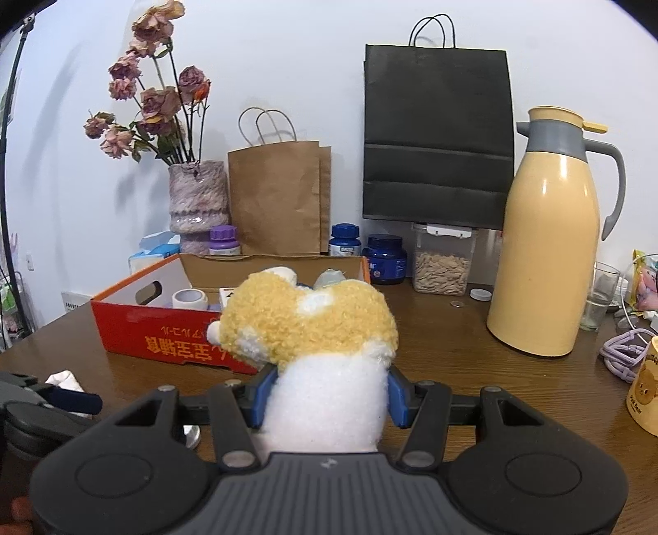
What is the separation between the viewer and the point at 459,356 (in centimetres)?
33.3

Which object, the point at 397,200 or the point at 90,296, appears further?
the point at 90,296

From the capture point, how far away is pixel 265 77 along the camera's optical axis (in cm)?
53.4

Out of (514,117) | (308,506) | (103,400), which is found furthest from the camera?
(514,117)

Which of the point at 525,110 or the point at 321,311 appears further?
the point at 525,110

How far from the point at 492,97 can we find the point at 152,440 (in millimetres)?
559

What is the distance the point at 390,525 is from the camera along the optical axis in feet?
0.126

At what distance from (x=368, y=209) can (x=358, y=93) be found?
0.268 m

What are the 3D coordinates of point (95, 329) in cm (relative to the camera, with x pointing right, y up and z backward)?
(-36.1, -5.0, -36.8)

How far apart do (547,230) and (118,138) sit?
2.377ft

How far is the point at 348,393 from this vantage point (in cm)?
10.8

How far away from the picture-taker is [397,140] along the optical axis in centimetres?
44.1

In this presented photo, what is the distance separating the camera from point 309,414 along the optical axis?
3.98 inches

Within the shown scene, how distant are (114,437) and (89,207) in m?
1.096

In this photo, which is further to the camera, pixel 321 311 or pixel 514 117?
pixel 514 117

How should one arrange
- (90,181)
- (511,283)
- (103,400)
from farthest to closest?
(90,181)
(511,283)
(103,400)

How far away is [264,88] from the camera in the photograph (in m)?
0.544

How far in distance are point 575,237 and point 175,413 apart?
388mm

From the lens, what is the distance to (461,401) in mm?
91

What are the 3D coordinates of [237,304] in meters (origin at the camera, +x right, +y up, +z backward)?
(-0.047, -0.004, -0.153)

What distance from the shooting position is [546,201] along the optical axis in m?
0.272

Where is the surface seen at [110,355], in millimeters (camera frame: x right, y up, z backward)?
(-276, -73, -308)

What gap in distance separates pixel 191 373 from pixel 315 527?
0.293m
